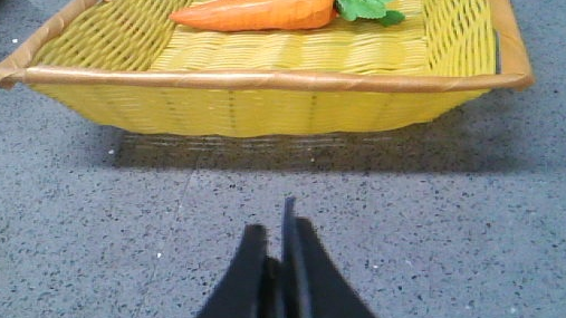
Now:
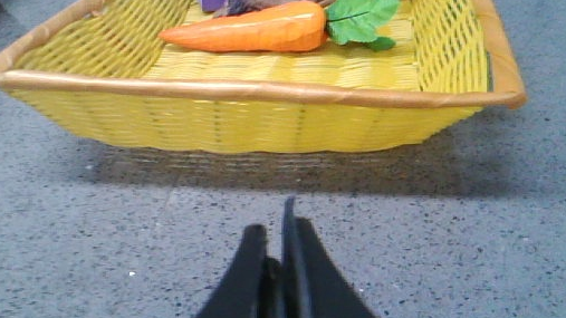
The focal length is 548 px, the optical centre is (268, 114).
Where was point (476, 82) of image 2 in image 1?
[484, 61]
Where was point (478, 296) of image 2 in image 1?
[486, 270]
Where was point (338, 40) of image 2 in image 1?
[347, 17]
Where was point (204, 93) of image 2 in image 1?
[219, 84]
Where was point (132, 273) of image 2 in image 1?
[159, 255]
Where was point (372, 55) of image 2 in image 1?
[381, 30]
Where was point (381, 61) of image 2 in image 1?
[390, 37]
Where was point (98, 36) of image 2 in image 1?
[111, 21]
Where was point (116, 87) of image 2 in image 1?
[135, 80]
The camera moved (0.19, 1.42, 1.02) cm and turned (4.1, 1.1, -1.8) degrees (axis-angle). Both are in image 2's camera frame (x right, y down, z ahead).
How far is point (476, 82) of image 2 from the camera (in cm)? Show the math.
Same point in image 1: (484, 61)
Lens distortion: small
Without the rotation = (484, 61) rotated by (-4.1, -1.1, 1.8) degrees = (472, 107)
Parallax in y = 107 − 82 = 25 px
Pixels from centre = 107 − 114 = -7 px
Depth = (focal length × move down − pixels from centre × move ahead) / parallax = (548 × 1.42 − (-7) × 1.02) / 25 = (778.16 − (-7.14)) / 25 = 785.3 / 25 = 31.4 cm
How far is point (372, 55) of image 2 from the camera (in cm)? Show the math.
Same point in image 1: (381, 30)
Lens distortion: small
Without the rotation = (381, 30) rotated by (-4.1, -1.1, 1.8) degrees = (371, 73)
Parallax in y = 73 − 55 = 18 px
Pixels from centre = 73 − 114 = -41 px
Depth = (focal length × move down − pixels from centre × move ahead) / parallax = (548 × 1.42 − (-41) × 1.02) / 18 = (778.16 − (-41.82)) / 18 = 819.98 / 18 = 45.6 cm
